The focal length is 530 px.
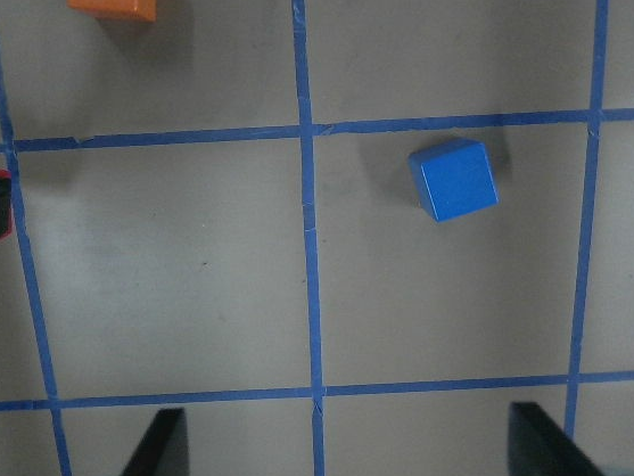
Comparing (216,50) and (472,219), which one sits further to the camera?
(472,219)

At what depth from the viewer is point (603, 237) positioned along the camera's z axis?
464 mm

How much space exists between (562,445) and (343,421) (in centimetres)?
40.3

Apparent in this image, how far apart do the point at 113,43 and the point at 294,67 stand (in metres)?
0.144

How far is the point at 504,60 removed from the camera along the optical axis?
423 mm

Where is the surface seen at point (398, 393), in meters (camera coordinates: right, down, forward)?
(0.076, 0.144, 0.497)

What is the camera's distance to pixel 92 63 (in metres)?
0.414

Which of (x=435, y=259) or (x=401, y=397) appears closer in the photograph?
(x=435, y=259)

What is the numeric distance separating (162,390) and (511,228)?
346 millimetres

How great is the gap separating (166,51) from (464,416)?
0.417 meters

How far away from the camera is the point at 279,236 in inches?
17.92

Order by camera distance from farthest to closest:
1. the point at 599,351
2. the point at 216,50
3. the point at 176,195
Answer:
the point at 599,351
the point at 176,195
the point at 216,50

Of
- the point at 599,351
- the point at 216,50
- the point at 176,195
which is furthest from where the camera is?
the point at 599,351

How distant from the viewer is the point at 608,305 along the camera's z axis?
0.480m

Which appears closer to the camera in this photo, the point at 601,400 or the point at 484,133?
the point at 484,133

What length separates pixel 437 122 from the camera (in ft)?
1.425

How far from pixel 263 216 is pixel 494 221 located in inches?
7.79

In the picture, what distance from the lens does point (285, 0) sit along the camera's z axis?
40.7 cm

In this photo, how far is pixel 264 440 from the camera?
50.6 cm

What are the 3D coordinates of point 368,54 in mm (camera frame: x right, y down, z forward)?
(41, -146, 419)

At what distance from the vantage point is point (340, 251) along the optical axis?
0.460m

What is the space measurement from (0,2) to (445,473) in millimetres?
566

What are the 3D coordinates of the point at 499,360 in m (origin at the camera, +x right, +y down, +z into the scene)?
(0.167, 0.112, 0.491)
